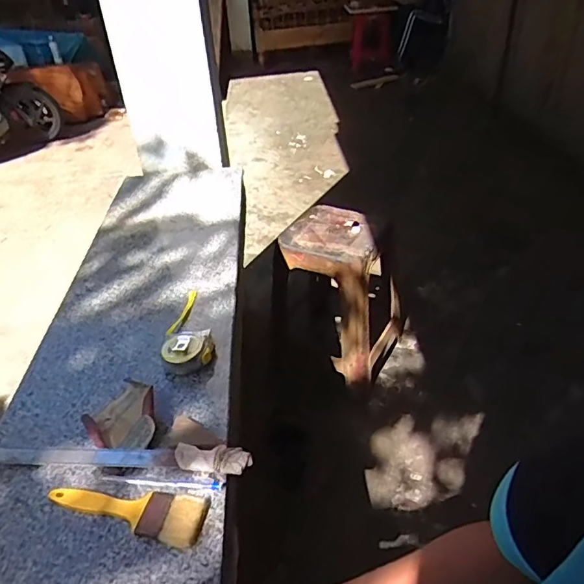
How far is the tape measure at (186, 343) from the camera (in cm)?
75.0
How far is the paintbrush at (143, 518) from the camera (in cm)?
53.1
